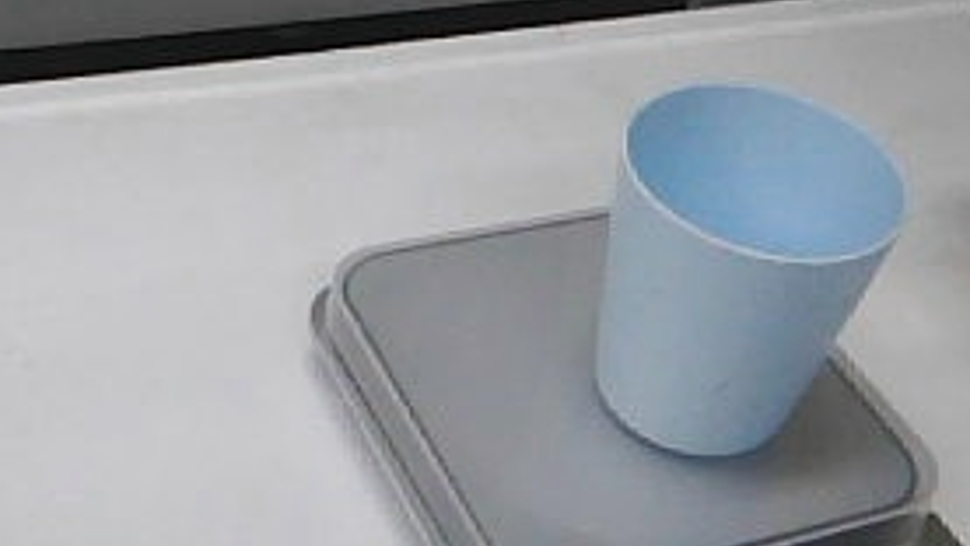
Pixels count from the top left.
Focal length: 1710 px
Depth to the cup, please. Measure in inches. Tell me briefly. The estimated depth of the cup from the camera is 18.8 inches.
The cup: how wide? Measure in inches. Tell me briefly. To fit around the cup, the fingers should spread 2.5 inches.
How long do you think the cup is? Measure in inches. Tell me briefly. Measured end to end, the cup is approximately 3.9 inches.
